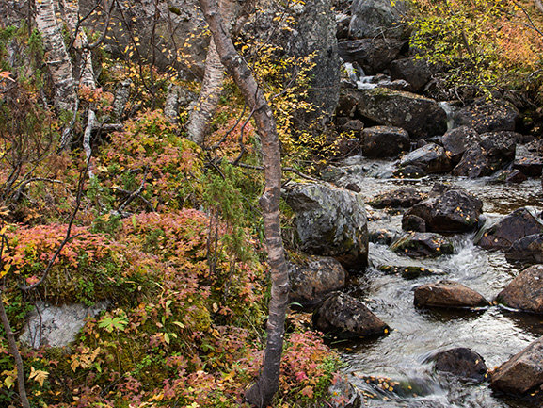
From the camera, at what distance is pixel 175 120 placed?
8.95 m

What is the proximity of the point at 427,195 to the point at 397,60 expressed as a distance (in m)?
9.13

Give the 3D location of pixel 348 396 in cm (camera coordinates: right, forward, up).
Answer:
(74, 510, -177)

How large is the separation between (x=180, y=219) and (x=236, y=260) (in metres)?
0.84

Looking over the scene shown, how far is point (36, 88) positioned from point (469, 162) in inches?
407

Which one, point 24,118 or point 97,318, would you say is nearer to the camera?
point 97,318

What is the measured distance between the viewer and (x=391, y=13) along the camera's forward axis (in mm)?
19550

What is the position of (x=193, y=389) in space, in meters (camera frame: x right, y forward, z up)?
(-0.58, 4.63, -1.47)

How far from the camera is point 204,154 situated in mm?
7782

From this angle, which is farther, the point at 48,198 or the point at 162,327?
the point at 48,198

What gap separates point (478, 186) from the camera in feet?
41.8

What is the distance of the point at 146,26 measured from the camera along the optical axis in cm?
1088

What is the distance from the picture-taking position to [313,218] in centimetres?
927

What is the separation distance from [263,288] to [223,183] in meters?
1.50

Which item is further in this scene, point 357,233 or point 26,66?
point 357,233

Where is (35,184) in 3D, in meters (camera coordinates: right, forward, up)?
(-2.30, 5.96, 0.22)

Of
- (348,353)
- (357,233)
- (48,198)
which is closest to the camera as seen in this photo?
(48,198)

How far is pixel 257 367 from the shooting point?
4.96m

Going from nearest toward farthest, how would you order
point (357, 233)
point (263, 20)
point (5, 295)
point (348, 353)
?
point (5, 295), point (348, 353), point (357, 233), point (263, 20)

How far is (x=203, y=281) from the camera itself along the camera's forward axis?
19.0 feet

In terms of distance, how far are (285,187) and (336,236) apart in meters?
1.20

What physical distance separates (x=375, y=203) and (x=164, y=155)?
6.04 metres

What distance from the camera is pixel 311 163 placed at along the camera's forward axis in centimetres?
1244
